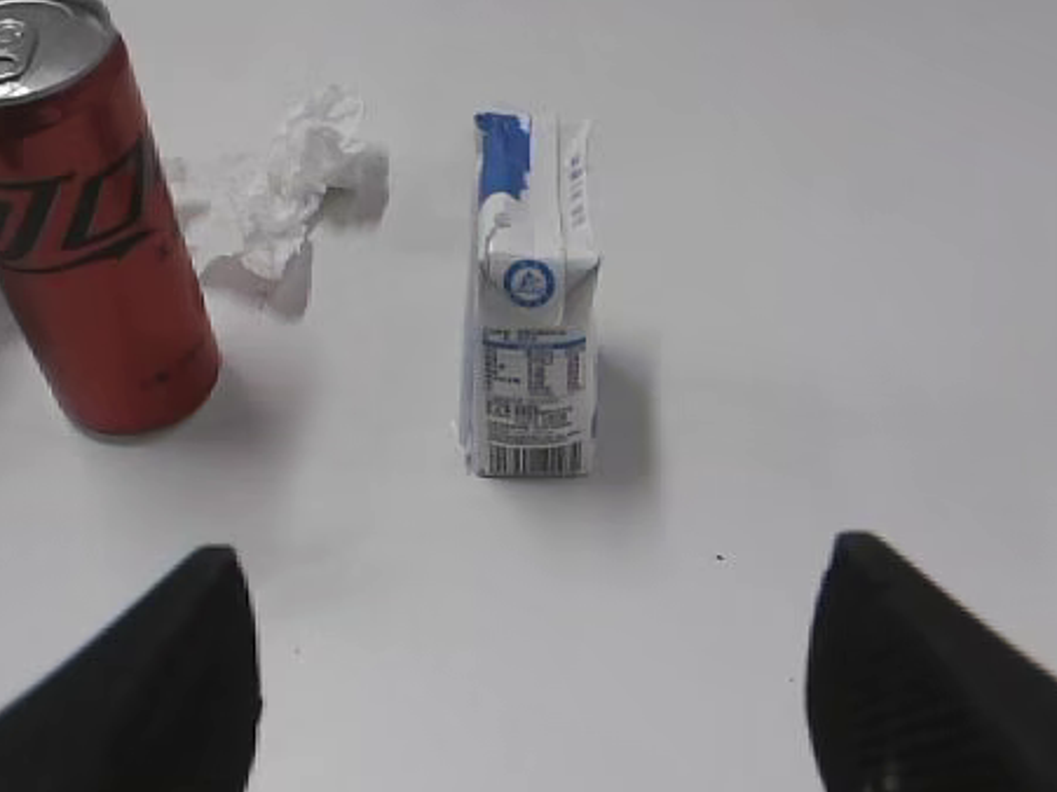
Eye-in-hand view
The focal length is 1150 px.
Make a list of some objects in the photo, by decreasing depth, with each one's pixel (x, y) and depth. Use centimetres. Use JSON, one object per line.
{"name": "crumpled white tissue", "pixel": [249, 223], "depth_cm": 42.0}
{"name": "white blue carton", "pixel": [530, 343], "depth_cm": 33.1}

